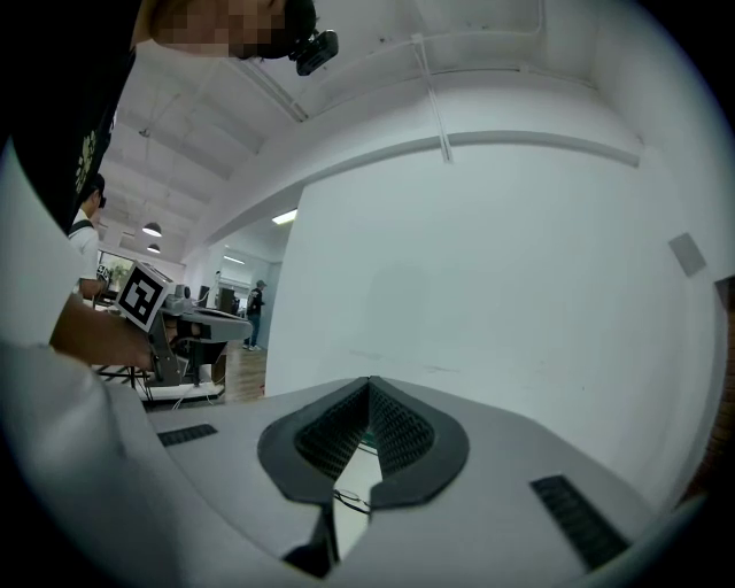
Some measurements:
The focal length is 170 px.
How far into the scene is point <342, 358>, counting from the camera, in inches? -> About 29.9 in.
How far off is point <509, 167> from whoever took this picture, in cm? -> About 56.5 cm.
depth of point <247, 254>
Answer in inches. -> About 159.9 in.
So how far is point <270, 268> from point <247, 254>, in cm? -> About 75.5 cm.
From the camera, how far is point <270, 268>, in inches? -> About 180.5 in.
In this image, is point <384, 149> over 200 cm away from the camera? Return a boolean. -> False
